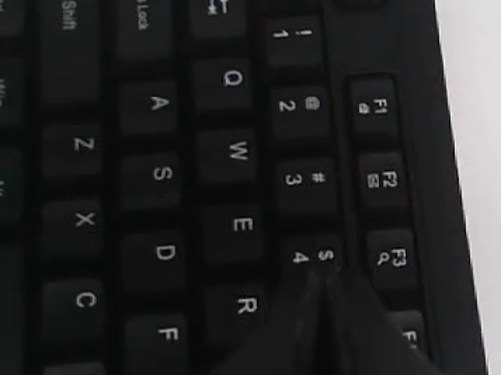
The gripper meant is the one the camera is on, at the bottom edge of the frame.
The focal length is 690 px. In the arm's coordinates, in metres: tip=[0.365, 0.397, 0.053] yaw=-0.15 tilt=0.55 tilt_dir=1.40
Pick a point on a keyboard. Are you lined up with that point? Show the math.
Keyboard: pixel (148, 131)
Spot straight below the gripper: (313, 341)
Error right in the image ≈ -0.042 m
Error up in the image ≈ 0.050 m
Image right, in the arm's axes = (cos(yaw), sin(yaw)) = (cos(-0.15), sin(-0.15)) = (0.989, -0.149)
Image up, in the arm's axes = (-sin(yaw), cos(yaw)) = (0.149, 0.989)
Move = error right × image right + error up × image up = -0.042 × (0.989, -0.149) + 0.050 × (0.149, 0.989) = (-0.034, 0.056) m
Target = tip + move = (0.365, 0.397) + (-0.034, 0.056) = (0.331, 0.453) m
Length of the move = √((-0.034)² + 0.056²) = 0.066 m
Lined up (within 0.02 m)? 0.066 ≥ 0.02, so no
